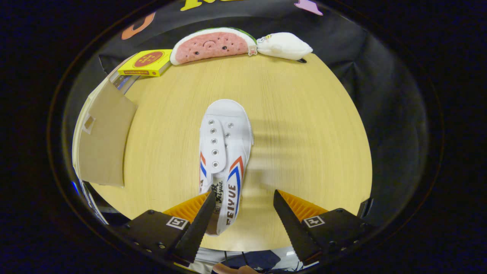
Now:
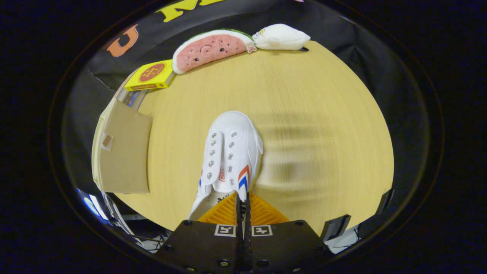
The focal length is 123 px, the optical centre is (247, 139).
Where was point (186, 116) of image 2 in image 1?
[174, 108]
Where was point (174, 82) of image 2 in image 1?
[168, 72]
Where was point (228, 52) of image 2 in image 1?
[229, 51]
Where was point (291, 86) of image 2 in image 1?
[284, 93]
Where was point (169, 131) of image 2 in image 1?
[153, 122]
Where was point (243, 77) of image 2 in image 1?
[238, 78]
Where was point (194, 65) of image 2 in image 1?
[193, 58]
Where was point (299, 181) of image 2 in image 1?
[284, 184]
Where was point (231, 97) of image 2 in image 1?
[224, 96]
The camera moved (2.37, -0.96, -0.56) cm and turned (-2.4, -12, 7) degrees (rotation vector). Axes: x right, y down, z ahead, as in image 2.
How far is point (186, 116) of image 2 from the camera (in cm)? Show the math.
Same point in image 1: (174, 108)
Lens distortion: too large to triangulate
Estimated depth: about 26.3 cm
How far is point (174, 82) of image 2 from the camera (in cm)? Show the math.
Same point in image 1: (168, 72)
Lens distortion: too large to triangulate
Estimated depth: about 33.4 cm
